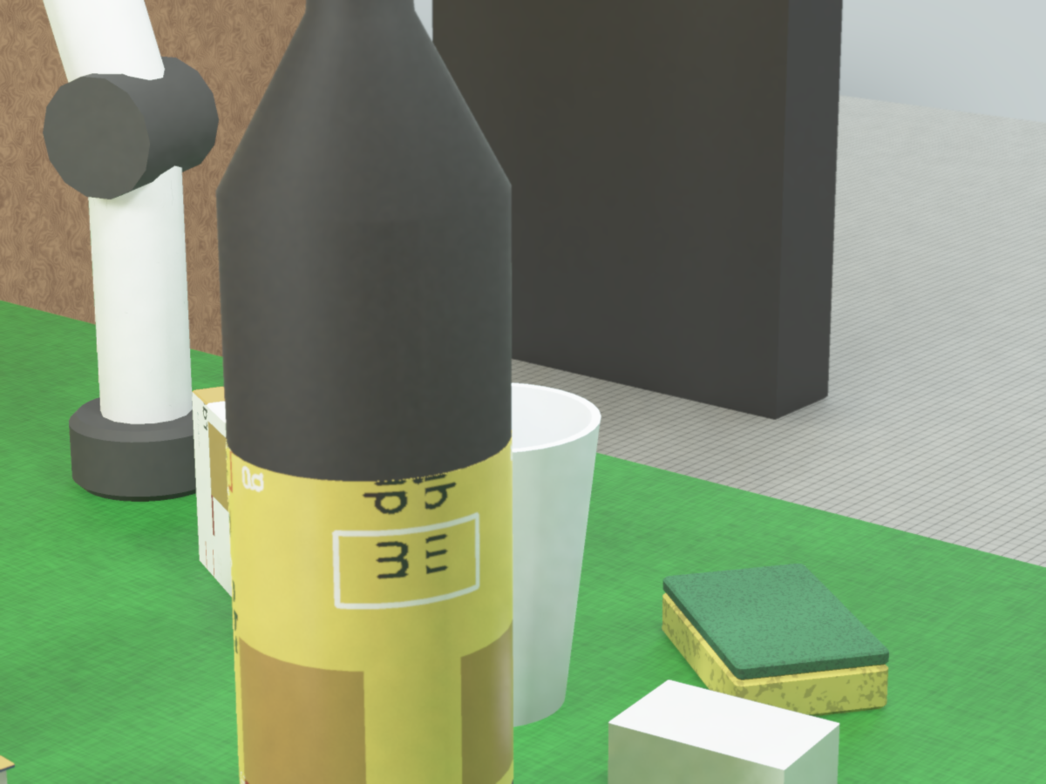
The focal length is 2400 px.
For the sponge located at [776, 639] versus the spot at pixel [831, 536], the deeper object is the spot at pixel [831, 536].
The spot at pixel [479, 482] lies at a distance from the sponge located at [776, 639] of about 23.8 cm.
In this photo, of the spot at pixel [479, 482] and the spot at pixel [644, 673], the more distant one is the spot at pixel [644, 673].
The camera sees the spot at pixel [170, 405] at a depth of 113.9 cm.
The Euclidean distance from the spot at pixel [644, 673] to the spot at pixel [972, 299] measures 327.5 cm.
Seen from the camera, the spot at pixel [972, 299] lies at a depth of 412.8 cm.
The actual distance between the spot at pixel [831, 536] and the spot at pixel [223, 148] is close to 119.2 cm.
